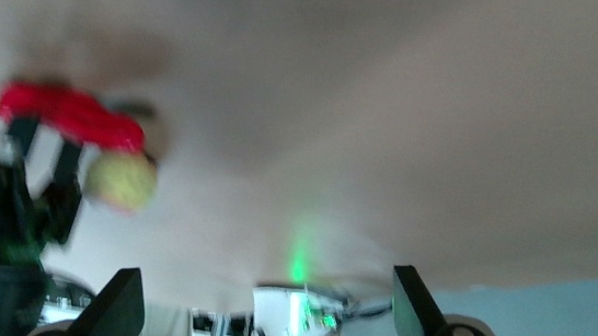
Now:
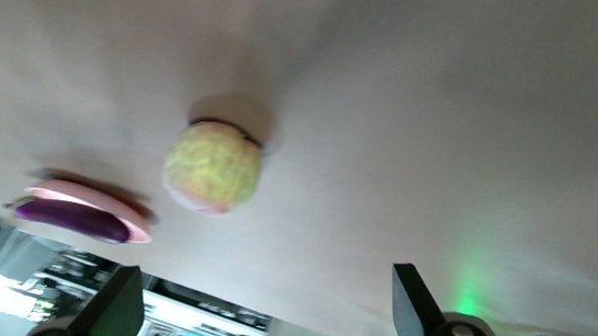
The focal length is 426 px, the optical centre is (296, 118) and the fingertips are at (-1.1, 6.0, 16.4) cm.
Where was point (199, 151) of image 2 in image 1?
[117, 171]
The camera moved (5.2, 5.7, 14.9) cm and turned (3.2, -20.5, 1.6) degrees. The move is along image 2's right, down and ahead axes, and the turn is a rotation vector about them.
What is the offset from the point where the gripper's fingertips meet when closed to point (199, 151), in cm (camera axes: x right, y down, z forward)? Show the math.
Same point in image 1: (117, 171)
Lens distortion: small
Corrected for the turn = (117, 171) rotated by (-3.2, 20.5, -1.6) degrees = (280, 193)
Shift in x = 280 − 199 = 81 px
Pixels from centre = 280 − 296 = -16 px
Depth = (focal length × move right − pixels from centre × move ahead) ÷ shift = (426 × 5.2 − (-16) × 14.9) ÷ 81 = (2215.2 − (-238.4)) ÷ 81 = 2453.6 ÷ 81 = 30.3 cm
Right of the camera = (x − centre x) × depth ÷ focal length = (199 − 296) × 30.3 ÷ 426 = -6.9 cm
Down from the camera = (y − centre y) × depth ÷ focal length = (151 − 118) × 30.3 ÷ 426 = 2.3 cm
From the fingertips = (right, down, depth) − fingertips = (-6.9, 2.3, 30.3) − (-1.1, 6.0, 16.4) = (-5.8, -3.7, 13.9) cm
Between the fingers? no
